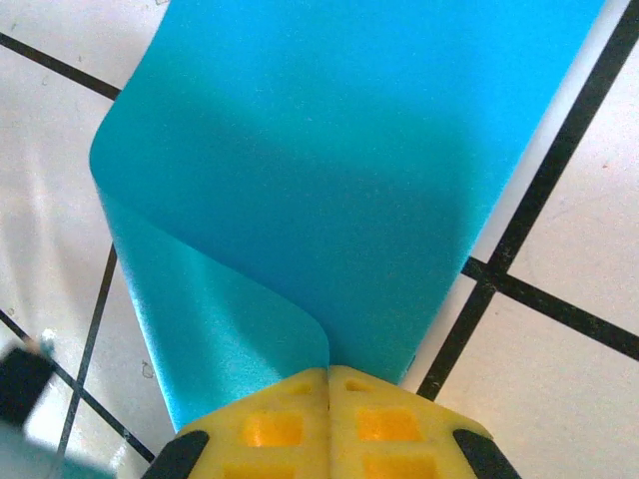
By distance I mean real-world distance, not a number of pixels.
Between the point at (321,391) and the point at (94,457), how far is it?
around 111 millimeters
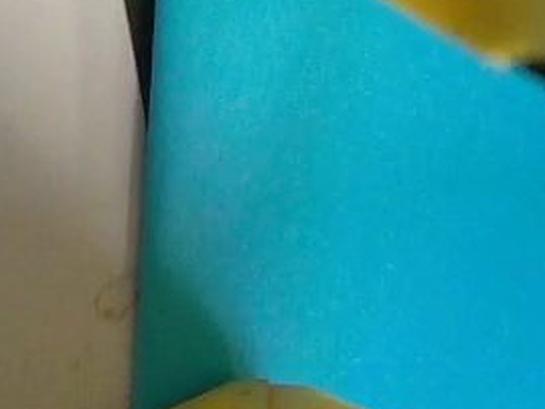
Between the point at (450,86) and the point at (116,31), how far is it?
around 52 millimeters
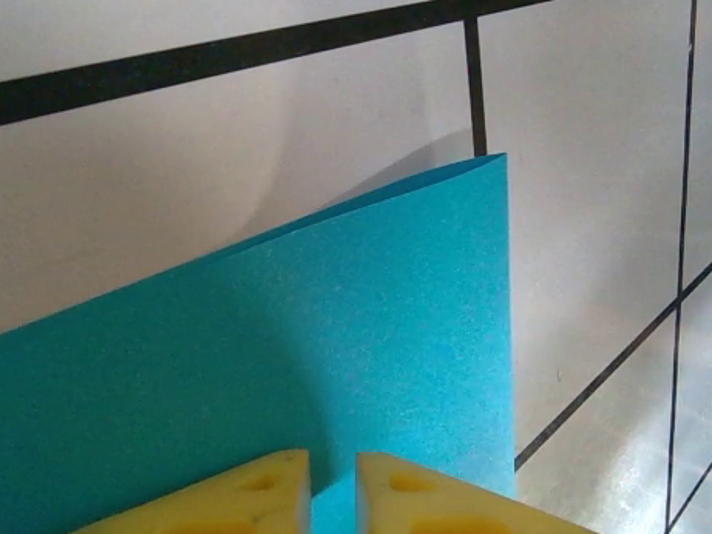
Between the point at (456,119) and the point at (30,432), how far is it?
around 80 millimeters
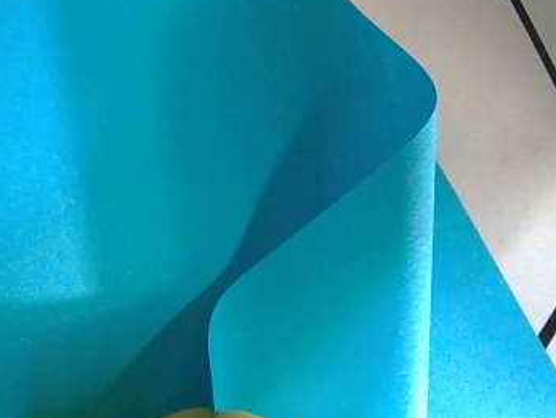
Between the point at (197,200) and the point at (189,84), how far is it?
around 19 millimeters
